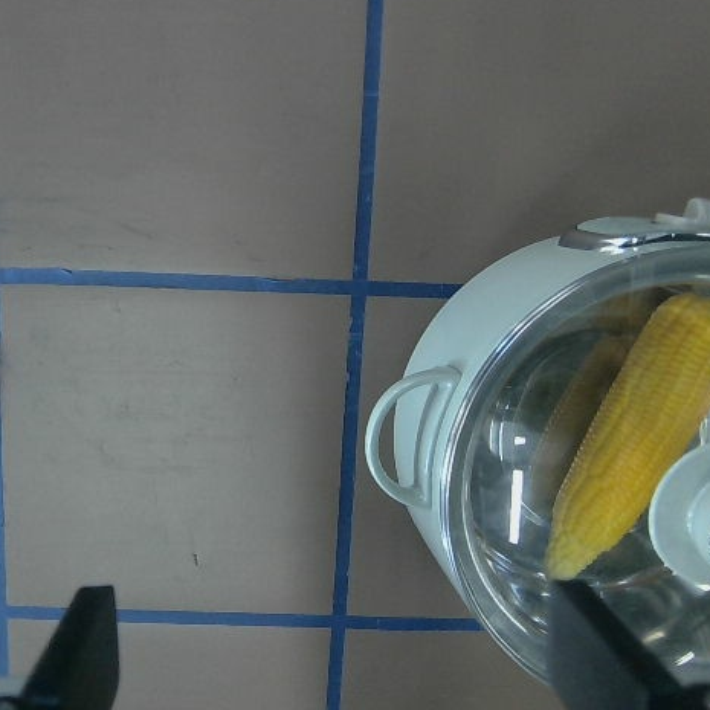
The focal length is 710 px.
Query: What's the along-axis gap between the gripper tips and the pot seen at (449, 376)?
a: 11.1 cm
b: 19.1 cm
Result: b
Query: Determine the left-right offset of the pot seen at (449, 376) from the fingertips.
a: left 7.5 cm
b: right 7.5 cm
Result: b
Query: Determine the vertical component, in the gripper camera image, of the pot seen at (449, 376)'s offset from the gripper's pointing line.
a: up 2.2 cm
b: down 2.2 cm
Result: a
